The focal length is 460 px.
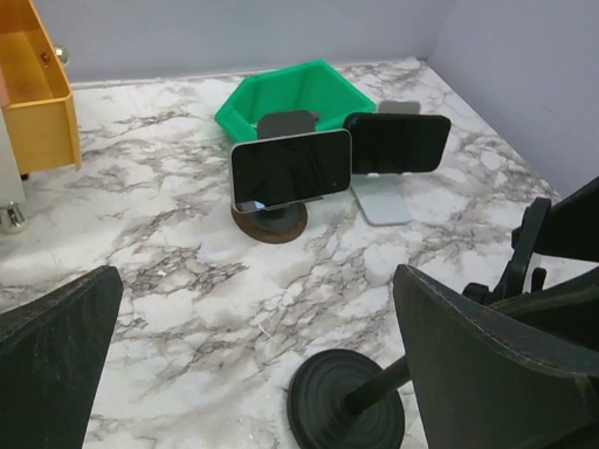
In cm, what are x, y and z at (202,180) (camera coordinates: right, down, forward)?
(-11.8, -5.4, 55.6)

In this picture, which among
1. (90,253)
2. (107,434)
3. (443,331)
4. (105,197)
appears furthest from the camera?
(105,197)

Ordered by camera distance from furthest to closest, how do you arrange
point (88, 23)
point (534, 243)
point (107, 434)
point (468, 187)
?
point (468, 187) > point (88, 23) > point (107, 434) > point (534, 243)

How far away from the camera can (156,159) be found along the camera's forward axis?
0.56 meters

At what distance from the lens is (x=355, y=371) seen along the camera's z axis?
1.461 ft

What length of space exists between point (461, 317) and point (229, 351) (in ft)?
1.19

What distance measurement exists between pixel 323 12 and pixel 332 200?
330 mm

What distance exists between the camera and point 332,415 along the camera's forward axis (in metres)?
0.41

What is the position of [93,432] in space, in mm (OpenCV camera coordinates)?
(-165, 166, 358)

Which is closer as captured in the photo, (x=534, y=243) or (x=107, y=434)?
(x=534, y=243)

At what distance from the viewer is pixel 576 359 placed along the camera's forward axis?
0.08 m

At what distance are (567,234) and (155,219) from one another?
1.286 feet

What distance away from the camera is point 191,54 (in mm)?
663

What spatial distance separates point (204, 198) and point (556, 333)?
0.41 m

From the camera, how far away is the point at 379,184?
63.8 cm

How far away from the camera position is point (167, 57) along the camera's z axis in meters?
0.65

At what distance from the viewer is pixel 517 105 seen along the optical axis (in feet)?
2.68

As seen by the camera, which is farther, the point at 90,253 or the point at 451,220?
the point at 451,220

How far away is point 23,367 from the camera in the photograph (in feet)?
0.30

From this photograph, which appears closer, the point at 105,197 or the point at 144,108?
the point at 105,197

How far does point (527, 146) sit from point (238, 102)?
21.03 inches

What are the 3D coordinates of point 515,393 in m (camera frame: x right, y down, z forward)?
(0.035, 0.028, 0.077)

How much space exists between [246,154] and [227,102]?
171mm
